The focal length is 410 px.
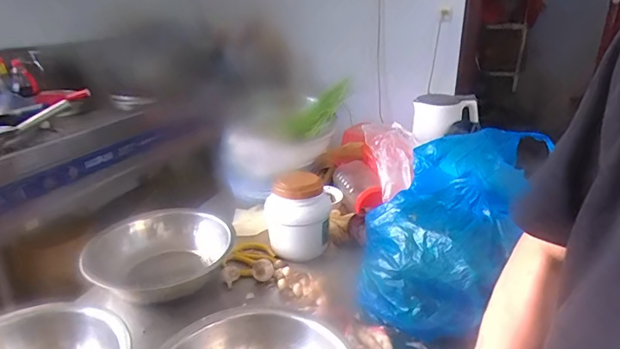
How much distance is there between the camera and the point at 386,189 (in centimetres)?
94.6

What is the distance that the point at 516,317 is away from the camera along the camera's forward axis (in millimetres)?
406

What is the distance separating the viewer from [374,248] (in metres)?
0.708

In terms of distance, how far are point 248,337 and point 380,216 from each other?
28.9 centimetres

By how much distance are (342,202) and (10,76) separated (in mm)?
1753

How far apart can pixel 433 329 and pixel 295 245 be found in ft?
1.004

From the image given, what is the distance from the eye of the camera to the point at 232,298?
81.0cm

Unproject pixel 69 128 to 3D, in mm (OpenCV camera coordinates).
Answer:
(-1020, -195, 1758)

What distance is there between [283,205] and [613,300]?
2.152ft

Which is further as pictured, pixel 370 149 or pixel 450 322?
pixel 370 149

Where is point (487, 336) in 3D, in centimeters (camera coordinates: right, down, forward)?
(18.2, 16.6, 42.5)

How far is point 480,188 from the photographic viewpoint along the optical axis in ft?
2.225

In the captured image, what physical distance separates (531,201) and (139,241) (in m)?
0.738

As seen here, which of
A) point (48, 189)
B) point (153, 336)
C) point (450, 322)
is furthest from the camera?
point (48, 189)

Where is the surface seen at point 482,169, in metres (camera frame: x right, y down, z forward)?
(0.299, -0.008, 0.716)

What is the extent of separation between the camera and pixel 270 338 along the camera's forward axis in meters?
0.619

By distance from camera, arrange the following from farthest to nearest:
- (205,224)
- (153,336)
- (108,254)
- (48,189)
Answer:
(48,189) > (205,224) > (108,254) > (153,336)

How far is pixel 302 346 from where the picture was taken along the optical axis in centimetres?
59.3

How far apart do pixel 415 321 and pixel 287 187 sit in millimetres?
353

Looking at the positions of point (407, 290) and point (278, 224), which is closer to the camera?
point (407, 290)

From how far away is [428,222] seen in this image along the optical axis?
0.641 m

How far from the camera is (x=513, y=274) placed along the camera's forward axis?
17.27 inches

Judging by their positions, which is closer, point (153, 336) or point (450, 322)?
point (450, 322)
